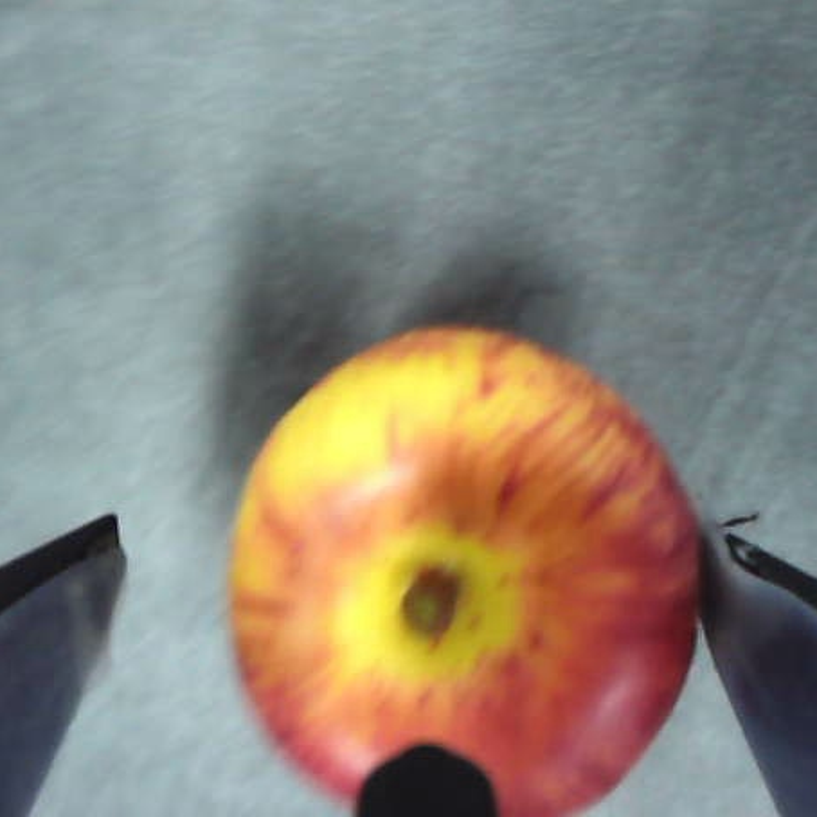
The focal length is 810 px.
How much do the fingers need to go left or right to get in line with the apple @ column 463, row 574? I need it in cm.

right by 0.7 centimetres

